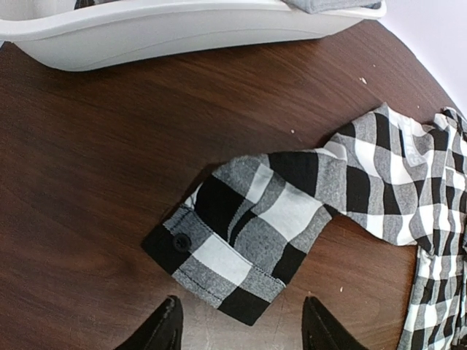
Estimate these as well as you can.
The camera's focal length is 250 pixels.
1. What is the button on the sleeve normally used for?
Fastening the cuff.
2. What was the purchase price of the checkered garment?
The photo does not show what the garment cost, so its price cannot be determined.
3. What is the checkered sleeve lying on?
The checkered sleeve is lying on a dark brown wood-grain surface.
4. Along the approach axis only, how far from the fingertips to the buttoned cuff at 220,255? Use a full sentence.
Projected onto the approach axis, the distance from the fingertips to the buttoned cuff at 220,255 comes to 6.2 cm.
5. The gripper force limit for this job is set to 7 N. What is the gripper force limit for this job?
The limit is 7 N.
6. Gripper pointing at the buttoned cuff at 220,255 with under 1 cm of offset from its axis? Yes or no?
No
